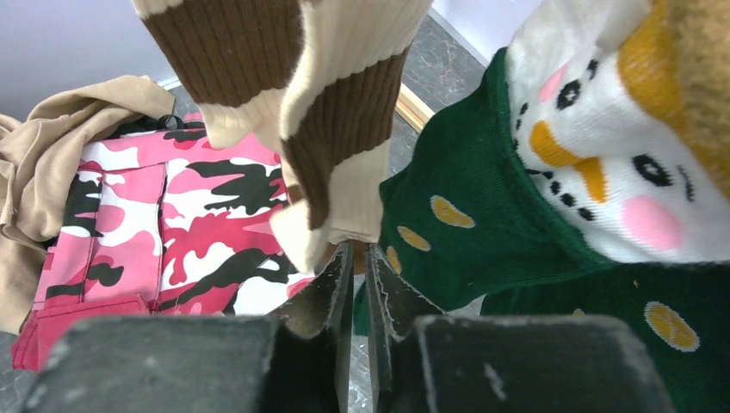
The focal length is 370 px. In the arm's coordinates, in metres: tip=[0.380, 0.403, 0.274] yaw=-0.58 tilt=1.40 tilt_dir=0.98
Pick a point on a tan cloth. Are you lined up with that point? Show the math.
Tan cloth: pixel (79, 115)
Going straight down, the gripper lands at: (348, 345)
Error right in the picture ≈ -0.315 m
Error up in the picture ≈ 0.242 m
Picture right, in the arm's axes = (cos(yaw), sin(yaw)) = (cos(-0.58), sin(-0.58)) = (0.836, -0.548)
Picture up, in the arm's axes = (-sin(yaw), cos(yaw)) = (0.548, 0.836)
Move = error right · picture right + error up · picture up = -0.315 · (0.836, -0.548) + 0.242 · (0.548, 0.836) = (-0.131, 0.375) m
Target = tip + move = (0.380, 0.403) + (-0.131, 0.375) = (0.249, 0.778) m
Distance to move = √((-0.131)² + 0.375²) = 0.397 m
Lined up (within 0.02 m)? 0.397 ≥ 0.02, so no
